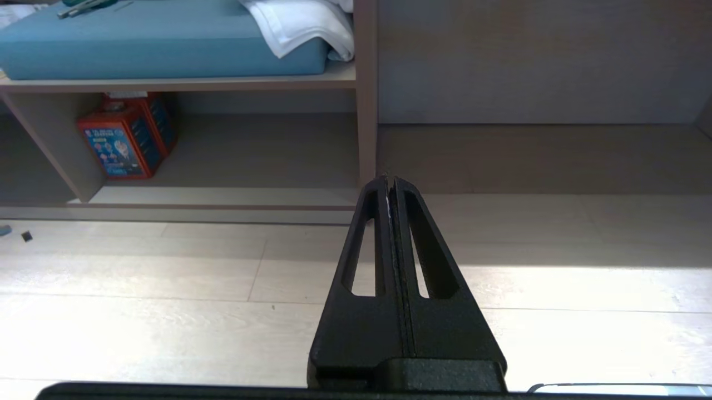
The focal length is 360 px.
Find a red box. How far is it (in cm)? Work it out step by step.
Location: (114, 128)
Edges: (104, 107), (137, 178)
Span in the image = sqrt((137 - 104)^2 + (178 - 107)^2) = 78 px
Physical span ≈ 21.1 cm
Depth = focal length * physical span / span in the image = 360 * 21.1 / 78 = 97.4 cm
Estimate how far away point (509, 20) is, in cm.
111.9
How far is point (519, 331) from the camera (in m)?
0.78
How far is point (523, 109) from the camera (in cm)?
130.4
